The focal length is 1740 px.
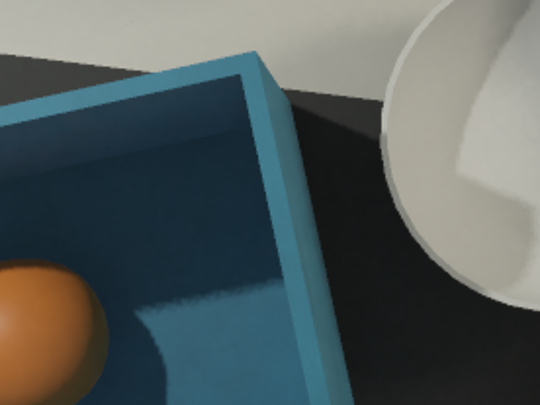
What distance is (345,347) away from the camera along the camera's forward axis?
0.842m

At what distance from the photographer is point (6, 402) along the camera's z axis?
782 mm

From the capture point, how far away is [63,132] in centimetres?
74.0

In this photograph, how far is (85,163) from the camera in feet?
2.809

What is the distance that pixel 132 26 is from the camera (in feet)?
2.827

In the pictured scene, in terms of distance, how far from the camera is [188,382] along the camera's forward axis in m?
0.845

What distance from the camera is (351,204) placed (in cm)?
84.6
